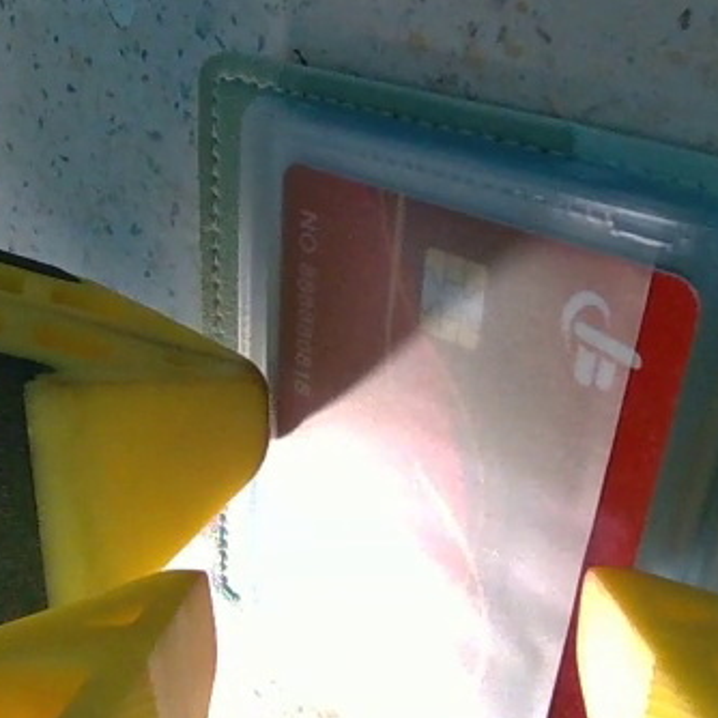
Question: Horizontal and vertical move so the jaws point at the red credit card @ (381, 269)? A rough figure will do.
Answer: Slide 0 inches to the left and 1 inch up.

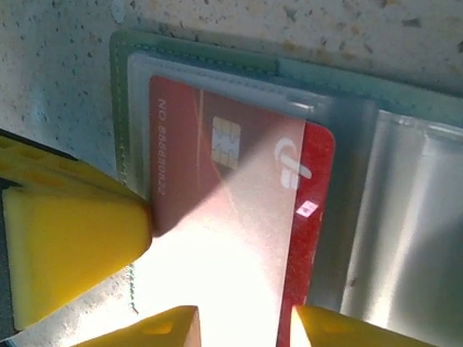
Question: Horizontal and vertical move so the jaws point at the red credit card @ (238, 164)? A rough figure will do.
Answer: Slide 0 inches to the left and 1 inch up.

